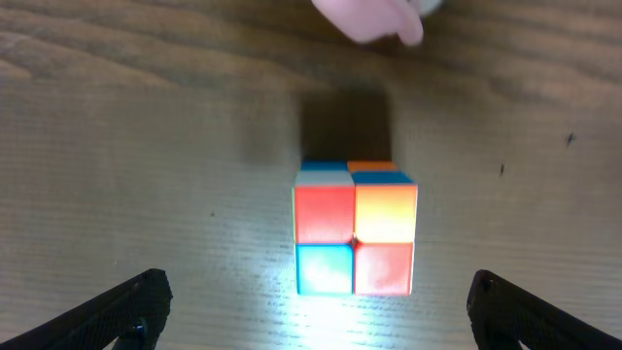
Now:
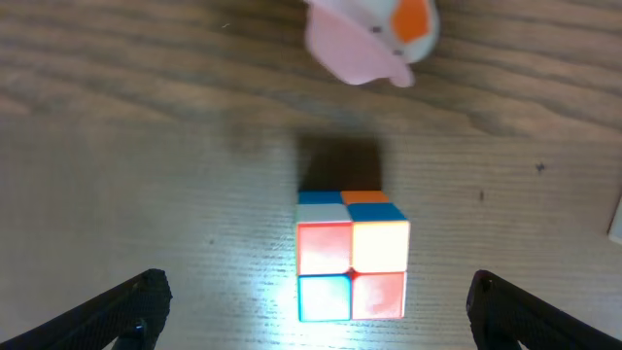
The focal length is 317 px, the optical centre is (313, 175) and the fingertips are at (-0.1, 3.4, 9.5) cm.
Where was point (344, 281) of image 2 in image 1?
[346, 251]
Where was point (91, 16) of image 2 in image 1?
out of view
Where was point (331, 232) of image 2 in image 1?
[332, 197]
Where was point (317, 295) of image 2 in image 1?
[317, 265]
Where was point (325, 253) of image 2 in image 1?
[326, 220]
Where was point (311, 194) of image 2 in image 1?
[315, 163]
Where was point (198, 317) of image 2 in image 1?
[199, 292]
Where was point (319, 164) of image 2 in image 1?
[324, 132]
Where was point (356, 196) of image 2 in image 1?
[362, 165]
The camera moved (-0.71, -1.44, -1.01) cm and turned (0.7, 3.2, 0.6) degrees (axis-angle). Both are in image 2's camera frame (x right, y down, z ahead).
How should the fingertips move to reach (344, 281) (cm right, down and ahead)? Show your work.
Same point in image 1: (346, 251)
Lens distortion: small
With the camera's turn undone = (346, 251) rotated by (-0.7, -3.2, -0.6) degrees = (329, 255)
Disparity in y = 255 - 281 = -26 px
Pixels from centre = 255 - 175 = 80 px
Depth = (focal length · move down - pixels from centre · move ahead) / disparity = (317 · (-1.44) - 80 · (-1.01)) / (-26) = (-456.48 - (-80.8)) / (-26) = -375.68 / (-26) = 14.4 cm
Right of the camera = (x - centre x) · depth / focal length = (344 - 313) · 14.4 / 317 = 1.4 cm
Down from the camera = (y - centre y) · depth / focal length = (281 - 175) · 14.4 / 317 = 4.8 cm
Offset = (right, down, depth) - fingertips = (1.4, 4.8, 14.4) - (-0.1, 3.4, 9.5) = (1.5, 1.4, 4.9) cm
Between the fingers? no
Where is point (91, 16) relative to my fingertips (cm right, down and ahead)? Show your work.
Same point in image 1: out of view, so can't triangulate
Estimated depth ≈ 16.0 cm
Right of the camera ≈ -11.4 cm
Down from the camera ≈ -8.2 cm
Offset = (right, down, depth) - fingertips = (-11.4, -8.2, 16.0) - (-0.1, 3.4, 9.5) = (-11.3, -11.6, 6.5) cm
Between the fingers? no
